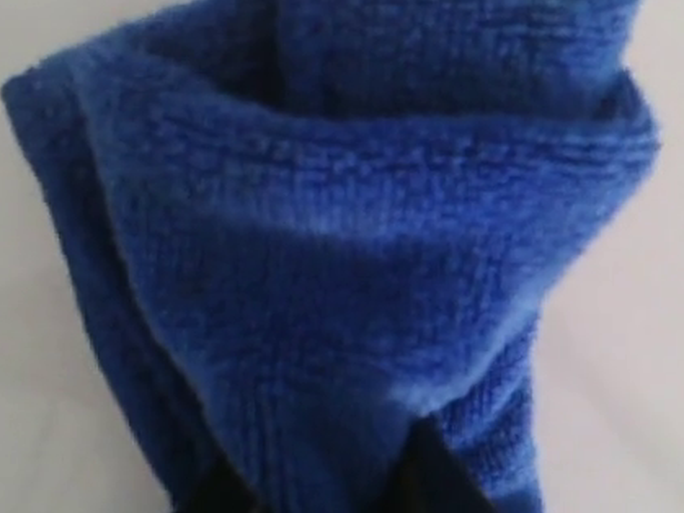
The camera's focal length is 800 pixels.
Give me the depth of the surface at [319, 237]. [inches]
3.2
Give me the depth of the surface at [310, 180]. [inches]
3.0
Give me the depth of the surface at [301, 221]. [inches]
3.1
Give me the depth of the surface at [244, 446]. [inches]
3.2
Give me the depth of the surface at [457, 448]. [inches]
4.3
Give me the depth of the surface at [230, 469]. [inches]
3.6
